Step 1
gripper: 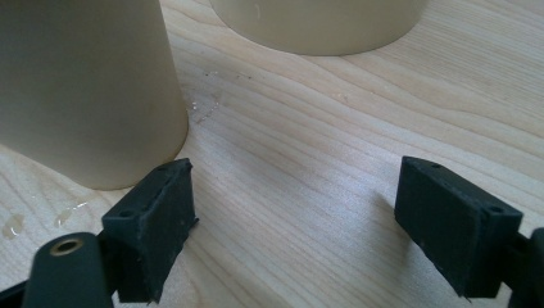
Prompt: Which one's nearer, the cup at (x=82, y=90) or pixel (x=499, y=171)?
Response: the cup at (x=82, y=90)

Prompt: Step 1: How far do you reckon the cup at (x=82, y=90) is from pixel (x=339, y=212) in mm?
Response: 88 mm

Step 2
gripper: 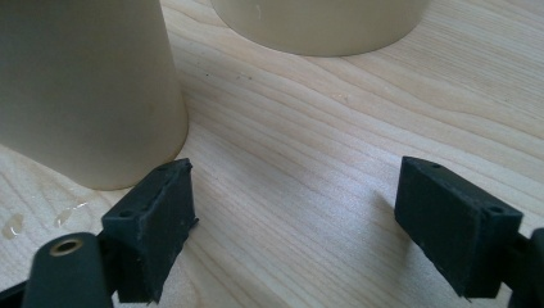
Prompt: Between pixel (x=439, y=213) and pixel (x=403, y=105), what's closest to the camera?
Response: pixel (x=439, y=213)

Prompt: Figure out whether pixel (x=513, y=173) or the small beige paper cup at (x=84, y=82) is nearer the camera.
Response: the small beige paper cup at (x=84, y=82)

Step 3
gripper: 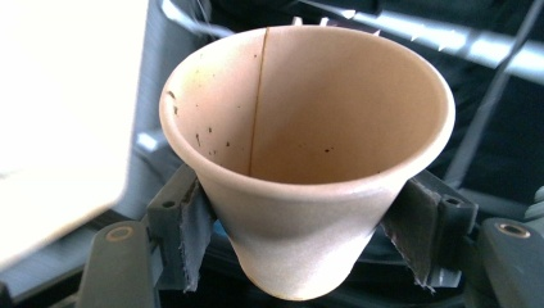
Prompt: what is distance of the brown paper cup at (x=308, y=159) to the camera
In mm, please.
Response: 135 mm

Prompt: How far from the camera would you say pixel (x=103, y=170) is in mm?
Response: 371 mm

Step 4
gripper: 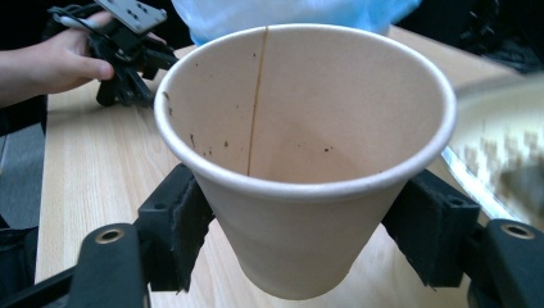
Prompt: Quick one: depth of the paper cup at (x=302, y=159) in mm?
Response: 128 mm

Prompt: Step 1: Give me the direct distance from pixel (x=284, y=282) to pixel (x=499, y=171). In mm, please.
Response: 97 mm

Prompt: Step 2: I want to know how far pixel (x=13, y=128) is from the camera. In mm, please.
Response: 67 mm

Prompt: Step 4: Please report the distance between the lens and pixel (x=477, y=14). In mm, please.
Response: 1482 mm

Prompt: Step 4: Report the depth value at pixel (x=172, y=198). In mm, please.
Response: 72 mm

